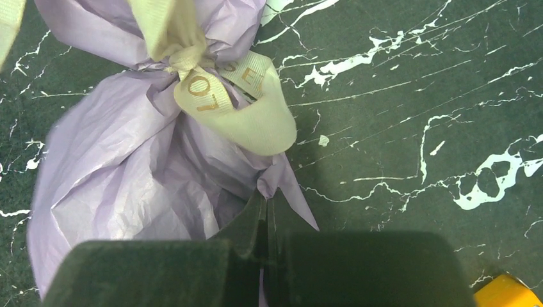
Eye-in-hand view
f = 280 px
How far is the surface at [454, 36] from me, looking through this camera? (Unit: centimeters) -> 15.2 cm
I need to know if the surface at [215, 90] is closer than 16 cm to the camera. Reply YES or NO. -> YES
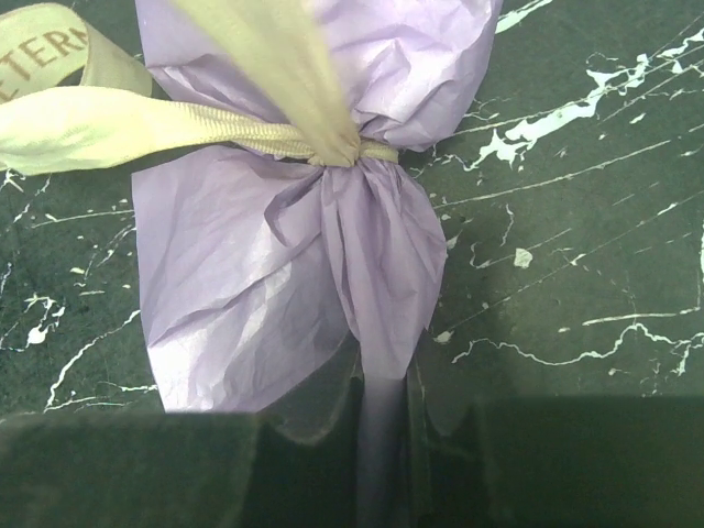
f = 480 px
How far is the surface at [574, 100] from me, looking through this camera? (Unit: centimeters) -> 14.6 cm
I need to know if the surface at [185, 345] is closer than 30 cm to the camera. Reply YES or NO. -> YES
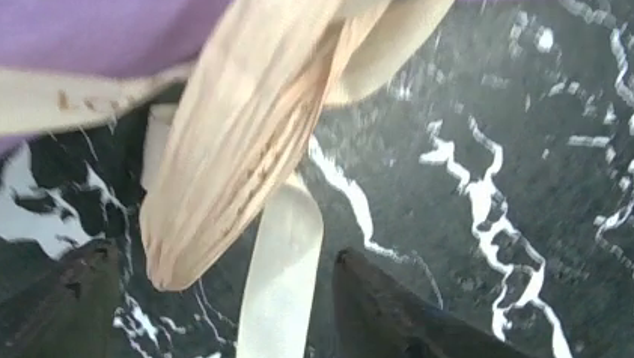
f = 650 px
How far is the surface at [175, 18] from me, looking through this camera? (Unit: centimeters) -> 16.7 cm
I need to know if the surface at [255, 339] is closer than 30 cm to the camera. Reply YES or NO. -> YES
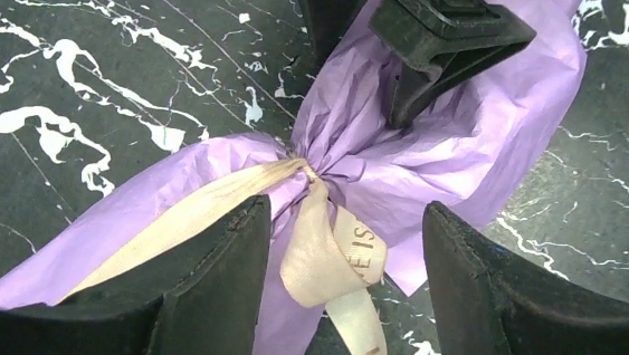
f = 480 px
How far is the surface at [215, 297] from me, looking through this camera? (Unit: centimeters) -> 9.4 cm
I need to know if the surface at [367, 200] is closer than 10 cm to the camera. Reply YES or NO. -> NO
